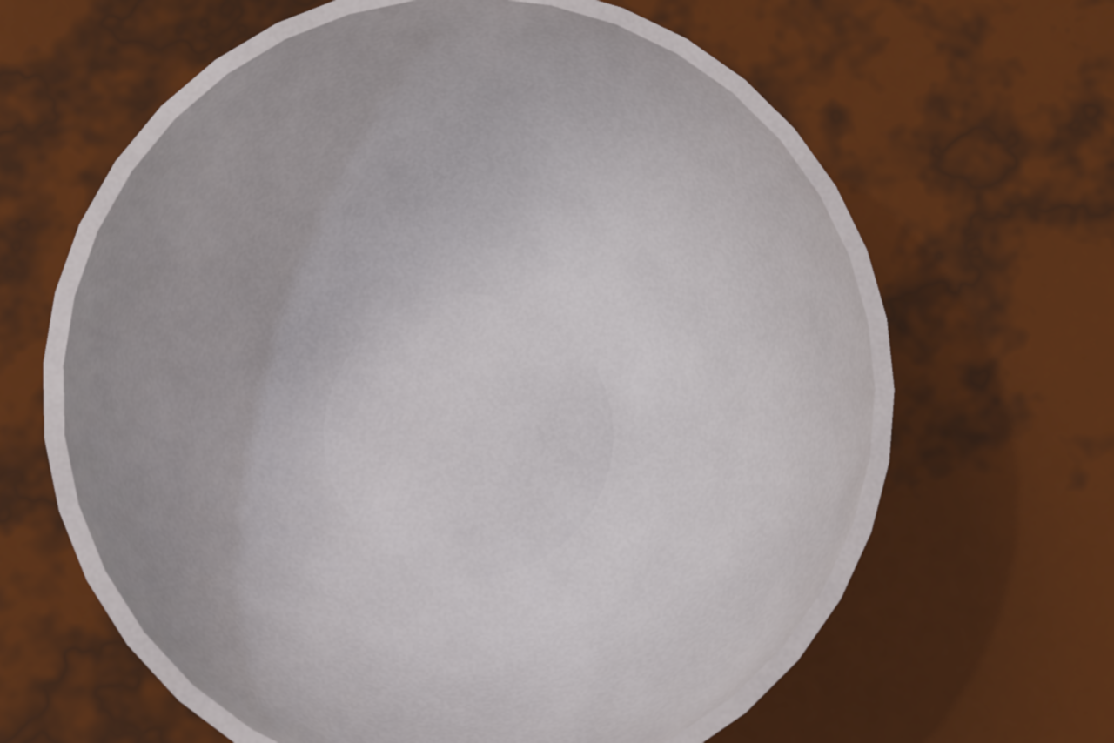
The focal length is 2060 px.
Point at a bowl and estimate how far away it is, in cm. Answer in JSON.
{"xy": [468, 383], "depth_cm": 36.5}
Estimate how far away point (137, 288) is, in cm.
33.7
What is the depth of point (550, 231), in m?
0.37
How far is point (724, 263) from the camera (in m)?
0.35
